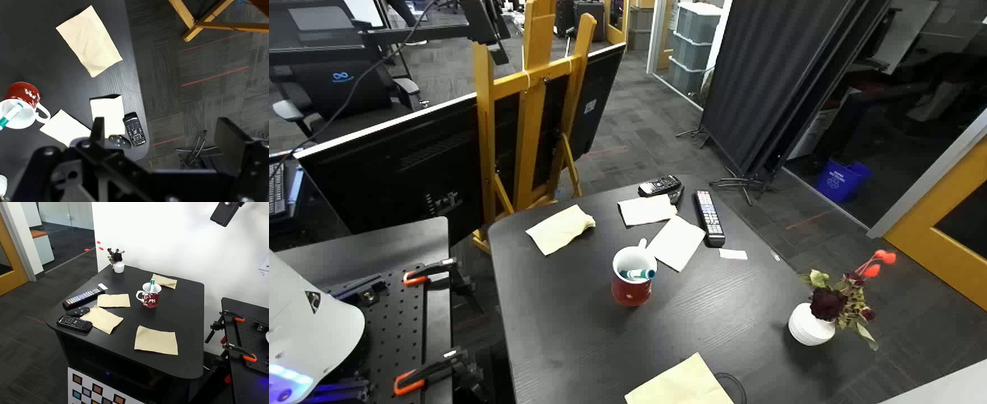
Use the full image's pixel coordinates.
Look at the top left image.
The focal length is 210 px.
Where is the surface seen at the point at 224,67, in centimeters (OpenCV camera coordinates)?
(80.3, -30.4, 191.2)

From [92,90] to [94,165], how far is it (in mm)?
551

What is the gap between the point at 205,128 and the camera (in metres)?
2.316

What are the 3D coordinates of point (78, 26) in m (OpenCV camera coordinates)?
(-0.145, -0.192, 0.524)

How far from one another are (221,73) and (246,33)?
0.373 metres

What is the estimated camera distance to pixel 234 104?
221.1 centimetres

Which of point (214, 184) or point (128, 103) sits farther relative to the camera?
point (128, 103)

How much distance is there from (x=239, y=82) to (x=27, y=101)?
6.614 feet

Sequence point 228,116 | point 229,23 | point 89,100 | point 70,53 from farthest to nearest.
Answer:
point 228,116, point 229,23, point 89,100, point 70,53

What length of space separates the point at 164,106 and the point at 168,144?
1.756ft

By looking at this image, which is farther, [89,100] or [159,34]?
[159,34]

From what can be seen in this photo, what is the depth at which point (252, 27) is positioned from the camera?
1171 millimetres

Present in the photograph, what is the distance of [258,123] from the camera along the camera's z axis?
246.0 centimetres

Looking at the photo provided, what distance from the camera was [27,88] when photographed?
55.5 cm

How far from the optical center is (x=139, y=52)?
163.5 centimetres

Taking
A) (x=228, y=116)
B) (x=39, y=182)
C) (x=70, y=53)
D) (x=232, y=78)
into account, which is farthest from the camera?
(x=228, y=116)

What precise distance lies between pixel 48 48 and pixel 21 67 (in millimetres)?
94

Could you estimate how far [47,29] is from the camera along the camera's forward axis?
20.01 inches

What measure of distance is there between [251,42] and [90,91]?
171.6 cm

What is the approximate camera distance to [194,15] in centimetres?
157.6

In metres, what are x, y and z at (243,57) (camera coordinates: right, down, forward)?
(0.959, -0.387, 1.900)

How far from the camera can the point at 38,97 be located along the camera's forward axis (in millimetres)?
576

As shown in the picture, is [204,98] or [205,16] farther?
[204,98]
